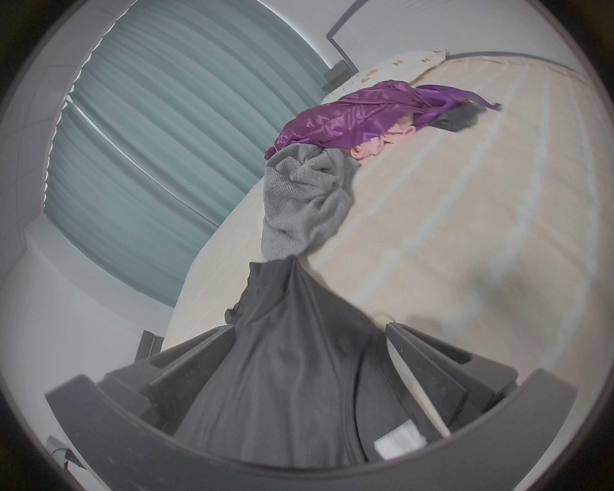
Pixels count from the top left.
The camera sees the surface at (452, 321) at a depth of 3.4 in.
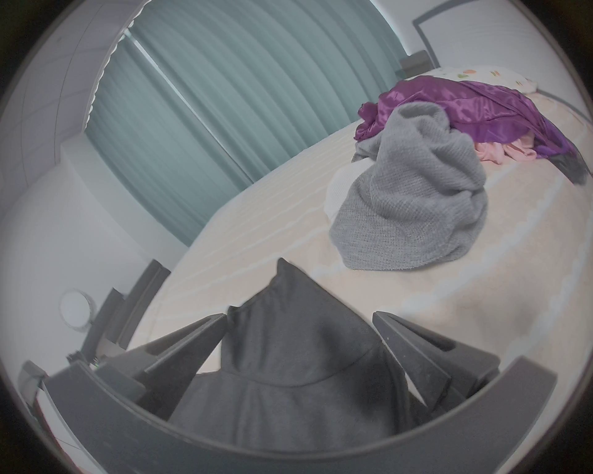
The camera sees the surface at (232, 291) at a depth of 11.0 in.
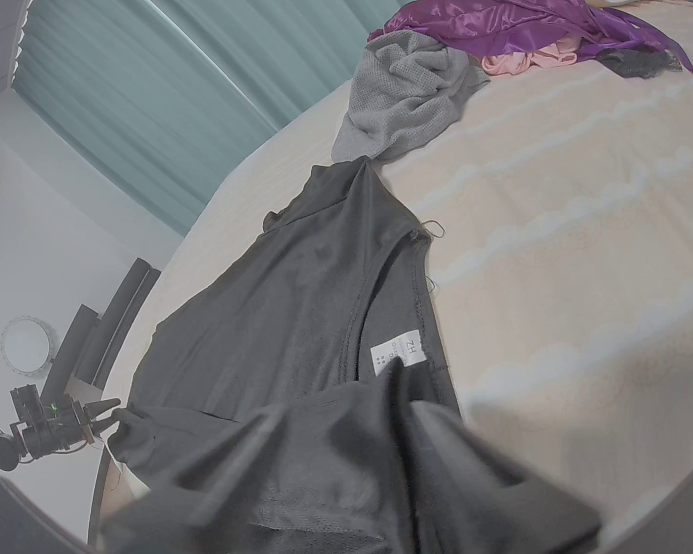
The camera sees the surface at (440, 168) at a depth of 8.6 in.
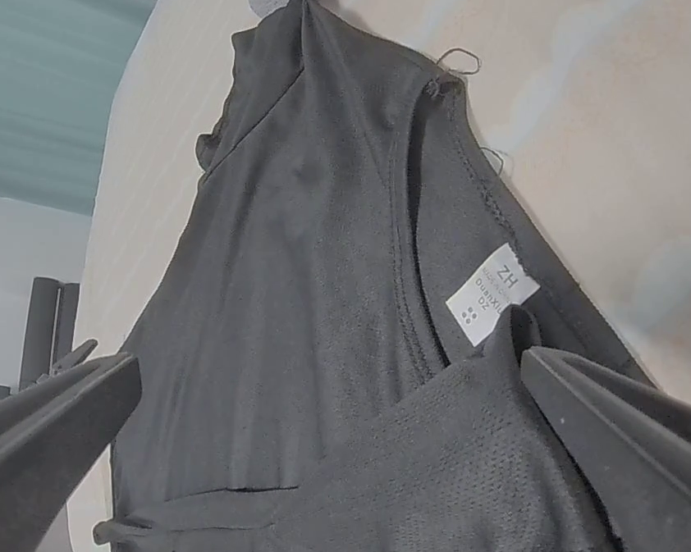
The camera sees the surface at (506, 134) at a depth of 5.8 in.
